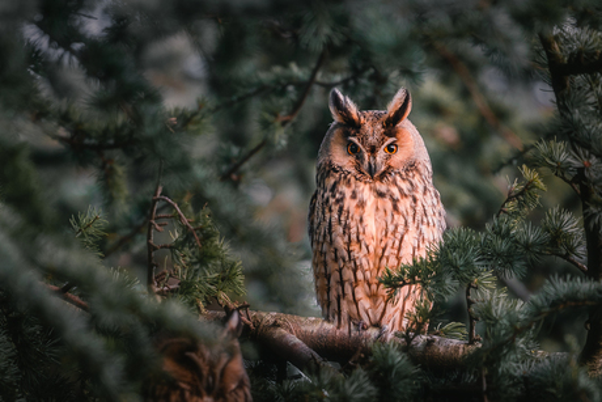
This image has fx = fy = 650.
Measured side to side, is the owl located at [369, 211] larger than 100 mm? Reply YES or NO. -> YES
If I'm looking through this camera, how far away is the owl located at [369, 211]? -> ~870 mm
